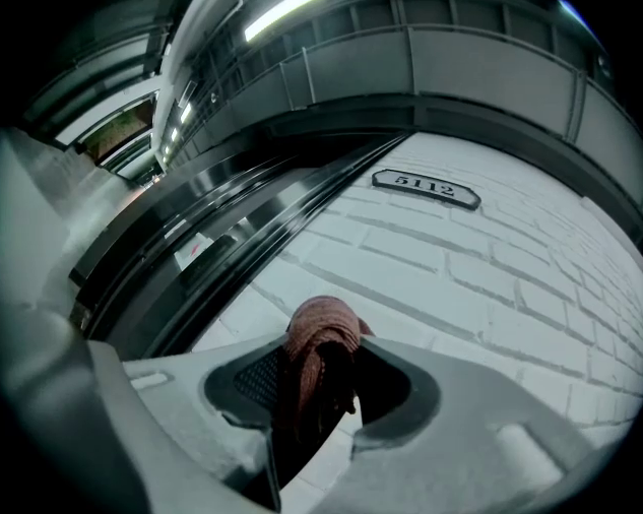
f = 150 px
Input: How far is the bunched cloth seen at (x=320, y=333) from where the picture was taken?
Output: 7.8 centimeters.
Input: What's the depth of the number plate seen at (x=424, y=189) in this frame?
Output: 29.3 centimeters.
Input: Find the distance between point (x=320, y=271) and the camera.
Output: 20.7 centimeters.
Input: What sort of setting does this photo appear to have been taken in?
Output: It appears to be a corridor or walkway beside a white-painted brick wall, with strip lights overhead.
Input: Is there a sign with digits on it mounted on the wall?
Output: Yes, a small dark-bordered sign with digits is mounted on the wall.
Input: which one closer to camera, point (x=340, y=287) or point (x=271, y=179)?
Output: Point (x=340, y=287).
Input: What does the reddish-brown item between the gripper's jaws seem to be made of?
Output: It seems to be made of soft fabric.
